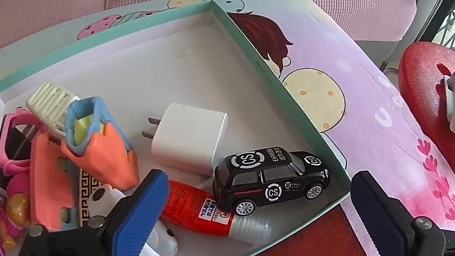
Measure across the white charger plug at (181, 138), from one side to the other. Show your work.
Physical span: about 4.2 cm
Edge pixels: (175, 167), (190, 105)
Apparent span = sqrt((190 - 175)^2 + (167 - 105)^2) = 64 px
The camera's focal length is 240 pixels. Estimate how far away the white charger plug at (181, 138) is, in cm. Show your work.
Depth = focal length * physical span / apparent span = 240 * 4.2 / 64 = 15.8 cm
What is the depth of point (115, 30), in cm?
20.9
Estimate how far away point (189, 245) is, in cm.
12.7
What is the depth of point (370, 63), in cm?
26.2
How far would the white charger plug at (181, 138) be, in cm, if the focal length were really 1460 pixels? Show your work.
Depth = focal length * physical span / apparent span = 1460 * 4.2 / 64 = 95.8 cm
